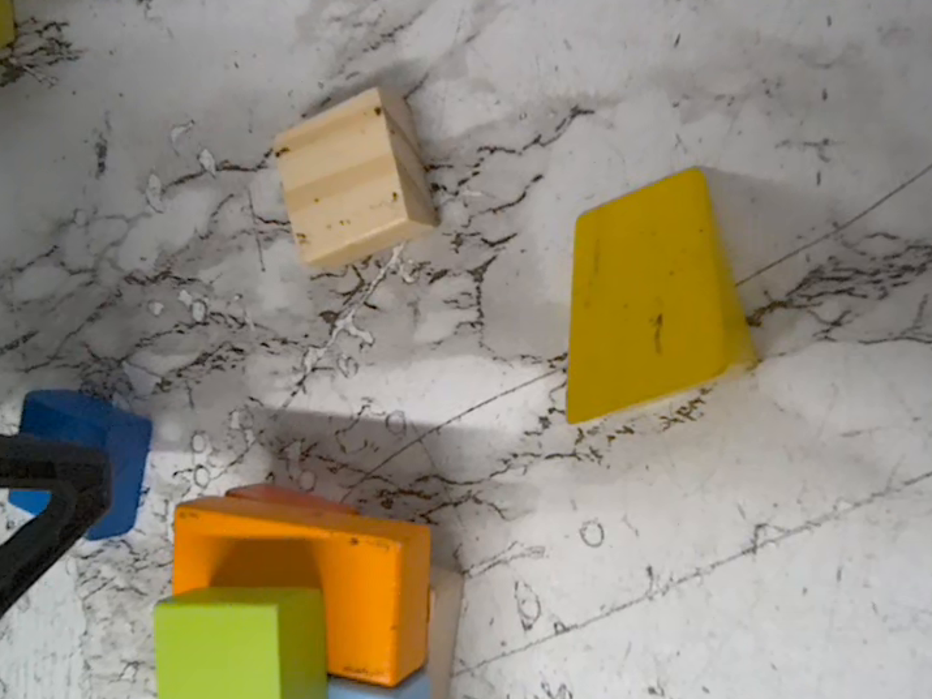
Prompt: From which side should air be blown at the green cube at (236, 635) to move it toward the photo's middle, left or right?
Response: Left

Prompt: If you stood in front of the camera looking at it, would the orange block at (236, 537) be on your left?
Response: No

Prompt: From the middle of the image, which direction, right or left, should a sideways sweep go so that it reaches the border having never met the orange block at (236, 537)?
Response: Right

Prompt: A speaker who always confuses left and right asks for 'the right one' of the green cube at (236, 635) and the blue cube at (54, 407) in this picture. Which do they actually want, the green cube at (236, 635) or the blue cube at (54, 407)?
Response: The blue cube

